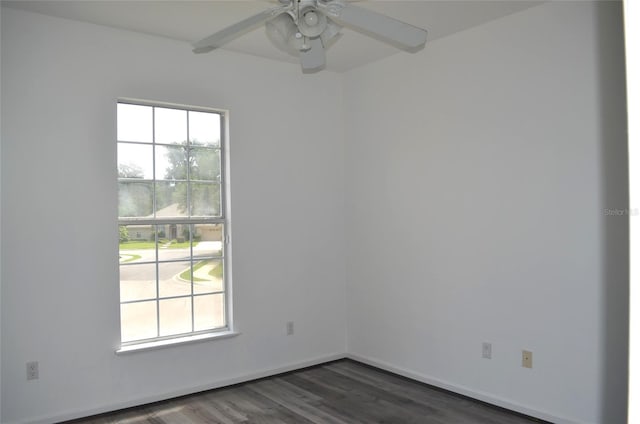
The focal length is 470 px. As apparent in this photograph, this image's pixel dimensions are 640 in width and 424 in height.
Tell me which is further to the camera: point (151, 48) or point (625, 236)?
point (151, 48)

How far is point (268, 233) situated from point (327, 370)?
1.34 m

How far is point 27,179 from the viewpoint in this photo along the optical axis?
3.03 meters

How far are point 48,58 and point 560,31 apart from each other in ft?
10.8

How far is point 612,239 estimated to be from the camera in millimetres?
2750

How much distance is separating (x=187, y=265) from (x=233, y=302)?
19.1 inches

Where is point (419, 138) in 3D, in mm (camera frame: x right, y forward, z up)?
(817, 3869, 604)

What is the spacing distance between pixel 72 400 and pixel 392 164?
2993 millimetres

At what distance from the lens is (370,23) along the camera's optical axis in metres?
2.09

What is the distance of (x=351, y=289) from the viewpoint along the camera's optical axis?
4.53 m

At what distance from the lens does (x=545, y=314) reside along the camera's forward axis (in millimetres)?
3039

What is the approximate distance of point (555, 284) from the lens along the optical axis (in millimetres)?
2998

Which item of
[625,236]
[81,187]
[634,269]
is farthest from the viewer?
[81,187]

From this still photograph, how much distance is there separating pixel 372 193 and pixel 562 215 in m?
1.71

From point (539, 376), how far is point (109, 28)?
3.75 meters

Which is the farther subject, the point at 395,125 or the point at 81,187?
the point at 395,125

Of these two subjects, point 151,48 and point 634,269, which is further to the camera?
point 151,48

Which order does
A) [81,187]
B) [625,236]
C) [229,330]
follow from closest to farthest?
[625,236] → [81,187] → [229,330]

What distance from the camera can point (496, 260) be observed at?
10.9 feet

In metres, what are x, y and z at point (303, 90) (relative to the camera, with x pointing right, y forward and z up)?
(-0.15, 4.34, 1.12)

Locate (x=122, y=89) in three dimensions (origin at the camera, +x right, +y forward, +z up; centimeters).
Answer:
(-141, 337, 88)

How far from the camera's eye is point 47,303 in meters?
3.08

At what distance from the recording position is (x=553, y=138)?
3.00 meters
